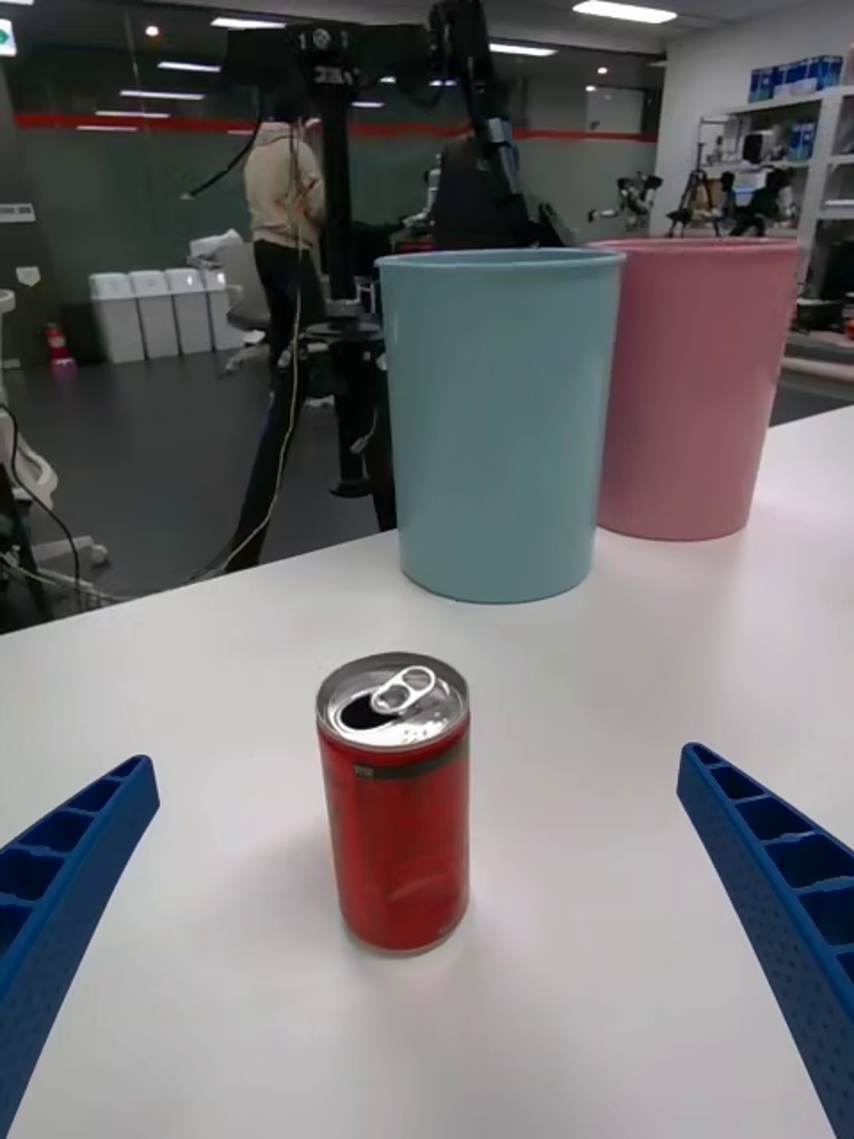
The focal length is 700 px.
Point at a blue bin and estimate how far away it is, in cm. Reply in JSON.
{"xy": [499, 428], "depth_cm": 43.4}
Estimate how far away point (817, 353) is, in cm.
169.8
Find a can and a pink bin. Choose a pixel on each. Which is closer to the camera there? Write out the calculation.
Can: at (395, 803), depth: about 22.4 cm
Pink bin: at (687, 392), depth: about 52.1 cm
Compare the depths: 22.4 < 52.1
Answer: can
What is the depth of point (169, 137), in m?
5.93
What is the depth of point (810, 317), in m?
2.07
